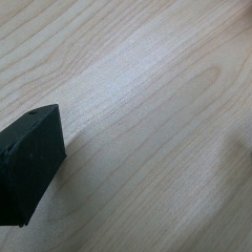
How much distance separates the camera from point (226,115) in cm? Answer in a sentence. Point (226,115) has a depth from the camera of 10.3 centimetres.
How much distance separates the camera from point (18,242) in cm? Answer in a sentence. Point (18,242) has a depth from the camera of 8.9 centimetres.
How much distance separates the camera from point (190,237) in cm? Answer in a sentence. Point (190,237) has a depth from the camera of 8.5 centimetres.
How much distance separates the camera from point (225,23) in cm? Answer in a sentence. Point (225,23) has a depth from the camera of 12.6 centimetres.
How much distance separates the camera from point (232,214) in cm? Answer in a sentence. Point (232,214) has a depth from the camera of 8.7 centimetres.
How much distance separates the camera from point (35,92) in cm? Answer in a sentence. Point (35,92) has a depth from the camera of 11.5 centimetres.
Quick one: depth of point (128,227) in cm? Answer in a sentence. Relative to the camera, point (128,227) sits at a depth of 8.8 centimetres.
